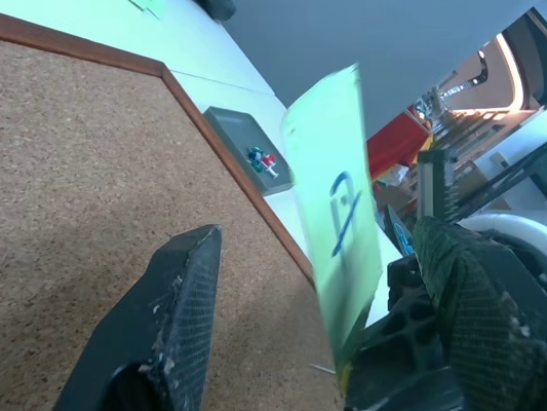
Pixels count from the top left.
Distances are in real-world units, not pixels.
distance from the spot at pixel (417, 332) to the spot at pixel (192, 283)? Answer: approx. 6.2 cm
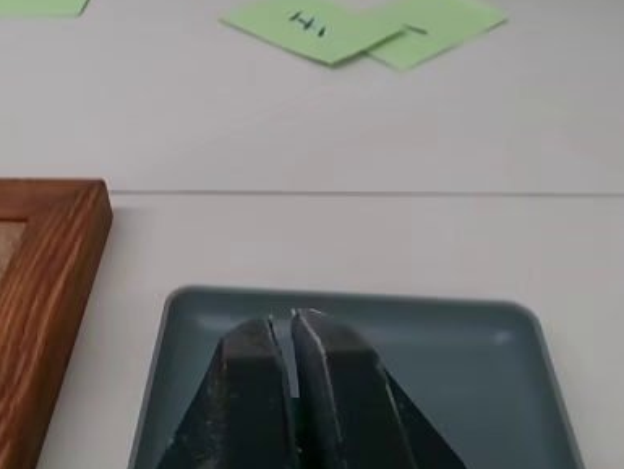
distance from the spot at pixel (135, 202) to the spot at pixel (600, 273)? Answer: approx. 14.1 cm
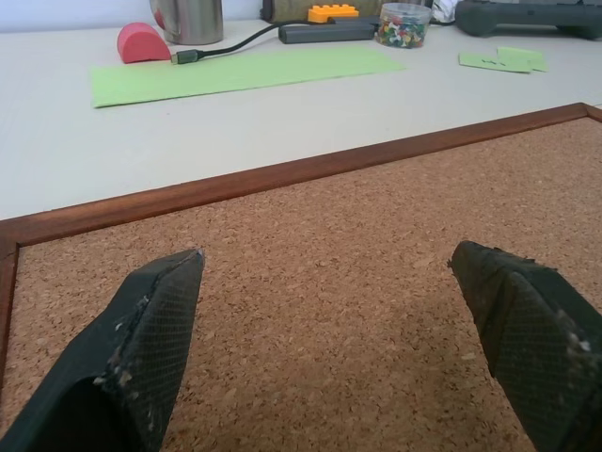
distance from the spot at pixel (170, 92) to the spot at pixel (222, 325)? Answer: approx. 24.8 cm
